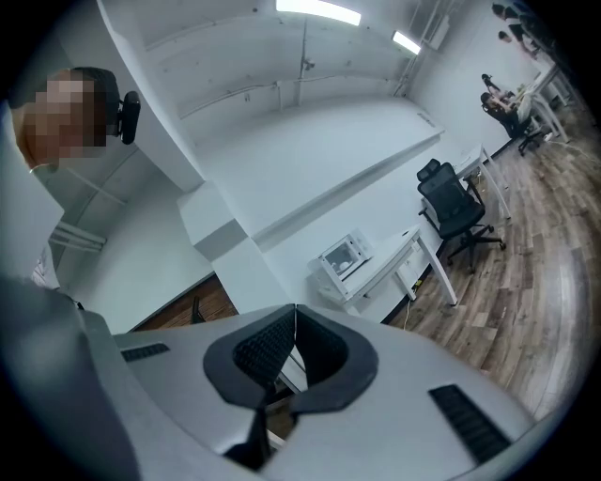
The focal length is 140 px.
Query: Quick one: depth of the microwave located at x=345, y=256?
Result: Approximately 1111 mm.
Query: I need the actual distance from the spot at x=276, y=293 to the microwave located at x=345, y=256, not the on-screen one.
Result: Best guess: 625 mm.
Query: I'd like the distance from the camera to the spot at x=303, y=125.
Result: That's 1628 mm.
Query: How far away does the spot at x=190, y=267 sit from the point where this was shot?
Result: Looks like 1109 mm.
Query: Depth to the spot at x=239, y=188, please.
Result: Somewhere near 1308 mm.
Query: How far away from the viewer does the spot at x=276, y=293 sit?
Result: The depth is 1053 mm.
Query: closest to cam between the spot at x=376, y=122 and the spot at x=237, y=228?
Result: The spot at x=237, y=228 is closer.
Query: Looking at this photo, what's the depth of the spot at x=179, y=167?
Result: It's roughly 852 mm from the lens.
